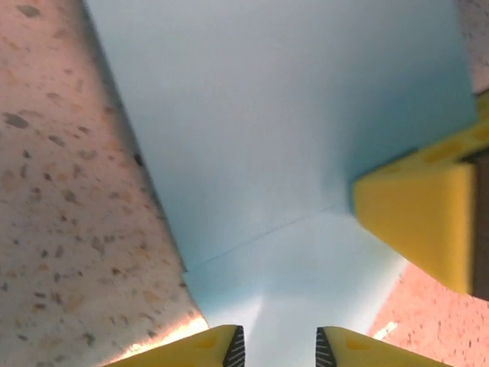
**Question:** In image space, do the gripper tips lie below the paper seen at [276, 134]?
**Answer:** yes

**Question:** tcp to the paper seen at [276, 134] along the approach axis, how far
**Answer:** 45 mm

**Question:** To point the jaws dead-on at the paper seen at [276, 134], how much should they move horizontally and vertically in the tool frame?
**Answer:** left by 2 mm / up by 45 mm

